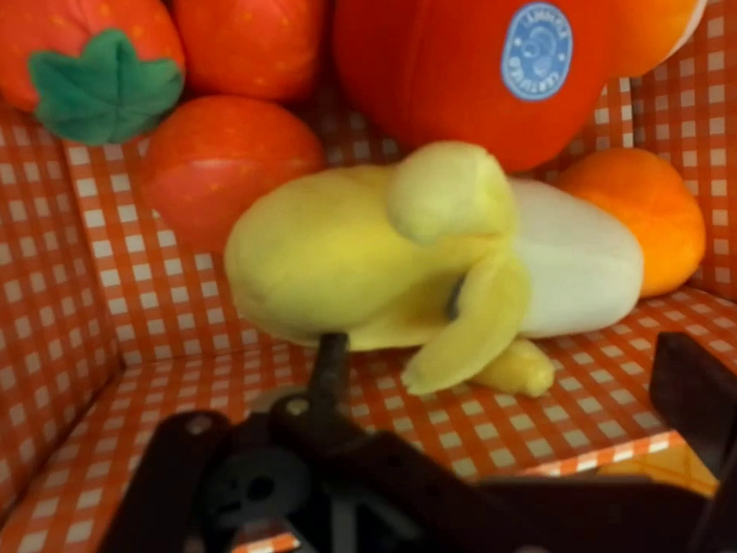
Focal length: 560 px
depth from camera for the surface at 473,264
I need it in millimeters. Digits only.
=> 141
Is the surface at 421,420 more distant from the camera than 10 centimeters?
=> Yes.
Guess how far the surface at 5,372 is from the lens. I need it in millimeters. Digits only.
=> 152
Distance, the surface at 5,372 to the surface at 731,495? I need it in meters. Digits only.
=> 0.165
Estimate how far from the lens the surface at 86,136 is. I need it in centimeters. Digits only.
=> 15.8
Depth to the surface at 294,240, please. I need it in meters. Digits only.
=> 0.139
